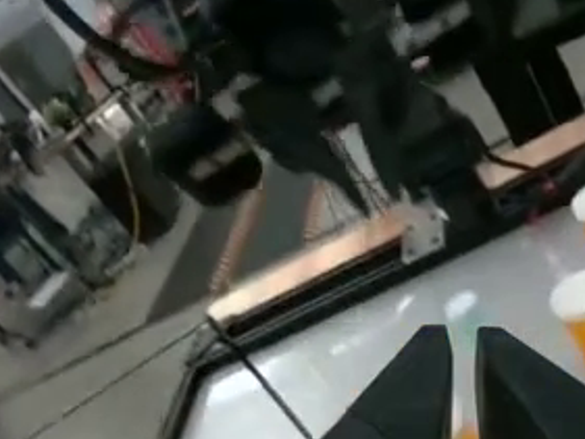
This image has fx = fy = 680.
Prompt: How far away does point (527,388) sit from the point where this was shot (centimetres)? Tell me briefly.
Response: Point (527,388) is at a depth of 7.7 cm.

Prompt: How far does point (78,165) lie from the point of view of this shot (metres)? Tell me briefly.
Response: From the viewpoint of this photo, point (78,165) is 4.636 m away.

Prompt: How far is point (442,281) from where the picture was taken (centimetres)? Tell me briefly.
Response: Along the camera's viewing axis, point (442,281) is 66.7 cm out.

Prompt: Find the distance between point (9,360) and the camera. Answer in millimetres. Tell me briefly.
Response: Relative to the camera, point (9,360) sits at a depth of 4251 mm.

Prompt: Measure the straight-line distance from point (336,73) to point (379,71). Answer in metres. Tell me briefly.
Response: In the real scene, point (336,73) and point (379,71) are separated by 0.022 m, point to point.

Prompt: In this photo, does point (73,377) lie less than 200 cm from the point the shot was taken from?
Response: No.

